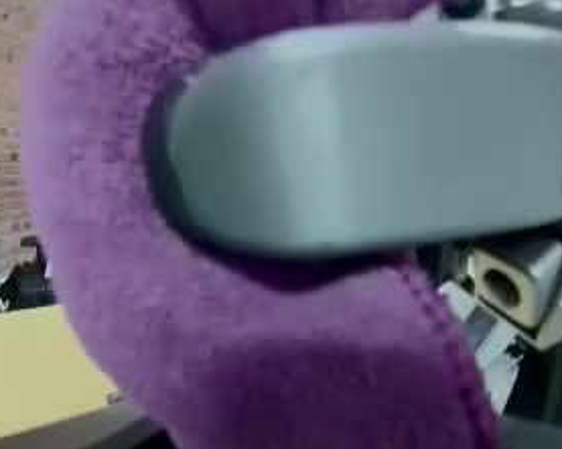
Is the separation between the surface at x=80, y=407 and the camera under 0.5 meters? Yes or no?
Yes.
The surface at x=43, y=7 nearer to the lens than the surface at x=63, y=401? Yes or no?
No.
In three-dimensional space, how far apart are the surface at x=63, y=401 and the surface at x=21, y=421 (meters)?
0.062 meters.
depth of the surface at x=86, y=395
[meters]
0.338 meters.
